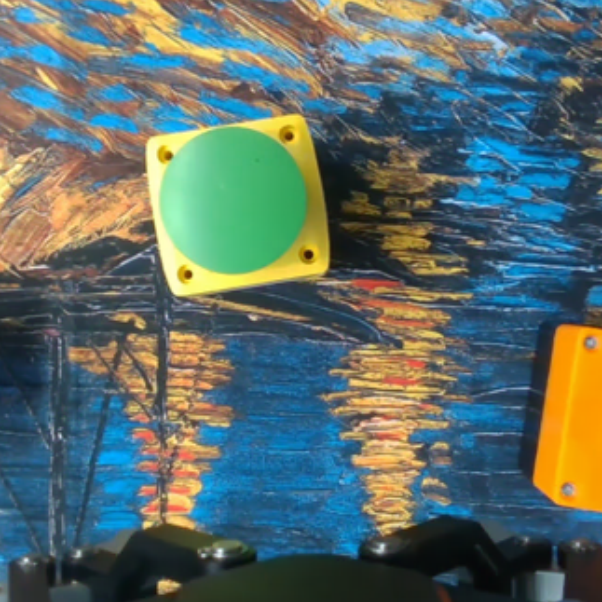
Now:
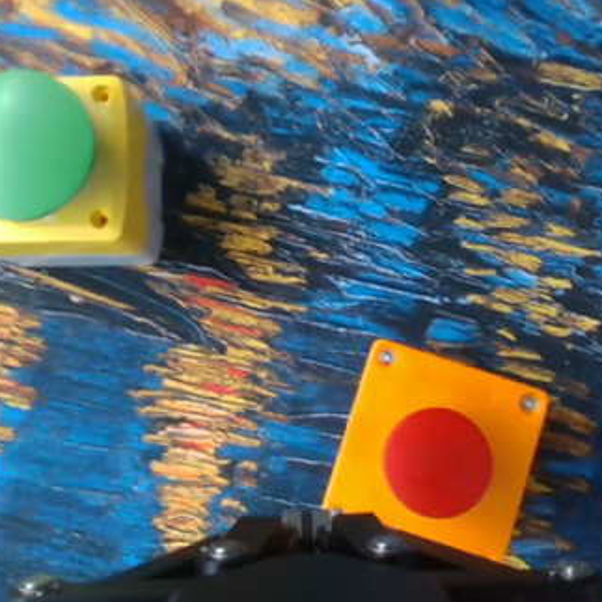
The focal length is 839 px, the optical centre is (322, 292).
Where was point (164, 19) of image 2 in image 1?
[291, 32]
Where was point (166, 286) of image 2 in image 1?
[337, 293]
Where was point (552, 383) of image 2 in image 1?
out of view
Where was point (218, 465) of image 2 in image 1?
[413, 449]
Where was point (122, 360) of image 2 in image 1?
[307, 368]
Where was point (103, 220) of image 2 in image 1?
[309, 255]
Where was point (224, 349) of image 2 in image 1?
[401, 344]
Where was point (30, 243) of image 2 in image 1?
[243, 285]
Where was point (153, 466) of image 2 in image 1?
[354, 460]
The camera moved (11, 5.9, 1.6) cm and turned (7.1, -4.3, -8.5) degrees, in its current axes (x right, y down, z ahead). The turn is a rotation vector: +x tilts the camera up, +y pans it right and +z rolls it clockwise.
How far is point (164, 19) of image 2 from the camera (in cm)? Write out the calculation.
Same point in image 1: (291, 32)
Lens distortion: small
Corrected for the turn = (291, 32) rotated by (-7.1, 4.3, 8.5) degrees = (384, 145)
Disparity in x = 384 − 164 = 220 px
Pixels from centre = 384 − 322 = 62 px
Depth = (focal length × move right − pixels from centre × move ahead) / disparity = (839 × 11 − 62 × 1.6) / 220 = (9229 − 99.2) / 220 = 9129.8 / 220 = 41.5 cm
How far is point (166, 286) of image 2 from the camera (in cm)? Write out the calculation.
Same point in image 1: (337, 293)
Lens distortion: small
Corrected for the turn = (337, 293) rotated by (-7.1, 4.3, 8.5) degrees = (392, 404)
Disparity in x = 392 − 166 = 226 px
Pixels from centre = 392 − 322 = 70 px
Depth = (focal length × move right − pixels from centre × move ahead) / disparity = (839 × 11 − 70 × 1.6) / 226 = (9229 − 112) / 226 = 9117 / 226 = 40.3 cm
